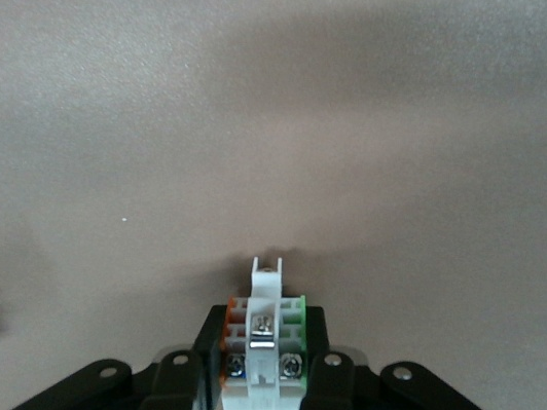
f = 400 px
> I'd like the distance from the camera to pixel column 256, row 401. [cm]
14.1
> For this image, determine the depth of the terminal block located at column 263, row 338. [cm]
13.4
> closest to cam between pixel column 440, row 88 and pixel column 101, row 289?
pixel column 440, row 88
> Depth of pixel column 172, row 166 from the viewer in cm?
15.2
